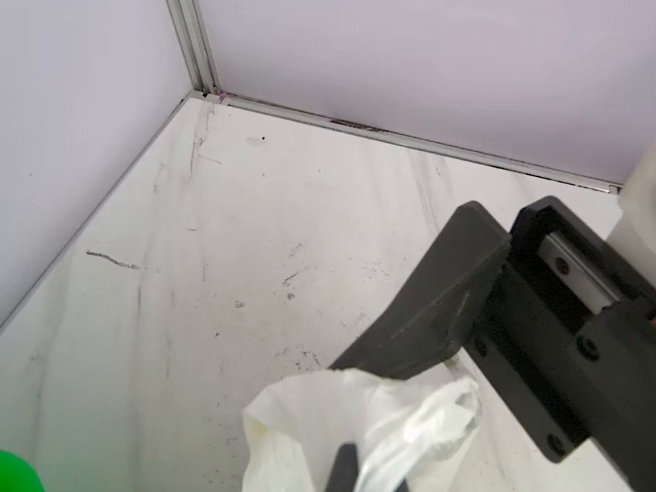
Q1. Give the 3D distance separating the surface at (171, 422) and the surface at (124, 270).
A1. Straight line: 18 cm.

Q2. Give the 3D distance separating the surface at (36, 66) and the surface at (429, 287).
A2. Straight line: 53 cm.

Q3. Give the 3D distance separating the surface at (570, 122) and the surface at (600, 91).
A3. Straight line: 6 cm.

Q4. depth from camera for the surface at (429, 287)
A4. Looks like 15 cm.

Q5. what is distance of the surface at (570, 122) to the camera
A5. Approximately 61 cm.

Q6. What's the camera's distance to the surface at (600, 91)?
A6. The depth is 56 cm.

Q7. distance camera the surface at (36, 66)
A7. That's 51 cm.

